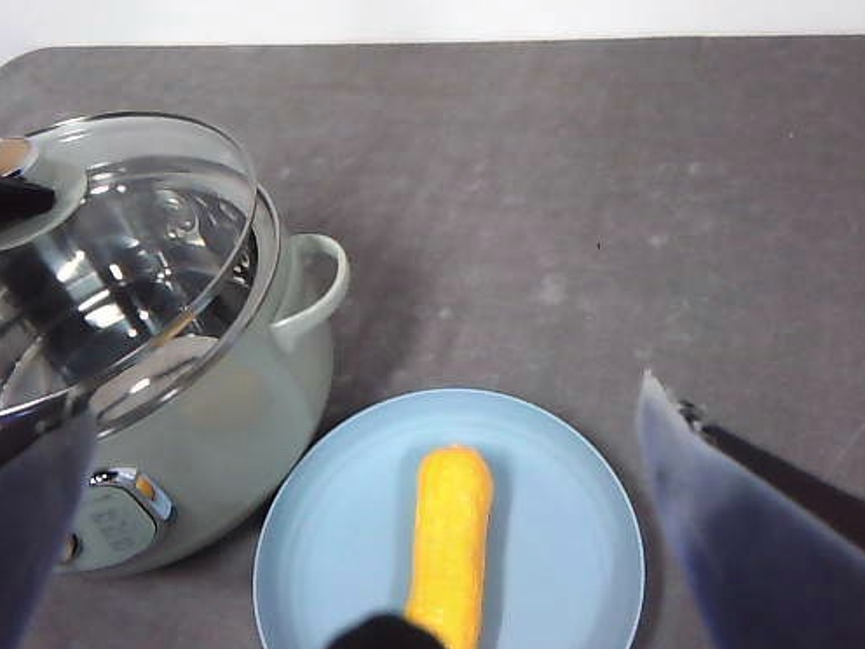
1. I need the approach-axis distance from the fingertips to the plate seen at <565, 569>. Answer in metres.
about 0.20 m
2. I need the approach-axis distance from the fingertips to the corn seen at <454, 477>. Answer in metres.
about 0.23 m
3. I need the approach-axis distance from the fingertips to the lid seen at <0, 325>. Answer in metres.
about 0.32 m
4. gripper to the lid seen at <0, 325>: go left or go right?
left
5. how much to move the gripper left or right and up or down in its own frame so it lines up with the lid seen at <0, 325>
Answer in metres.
left 0.23 m and down 0.14 m
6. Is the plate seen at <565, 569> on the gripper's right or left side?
right
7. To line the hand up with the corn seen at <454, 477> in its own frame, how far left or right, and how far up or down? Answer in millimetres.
right 43 mm and down 182 mm
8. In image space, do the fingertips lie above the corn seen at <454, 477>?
yes
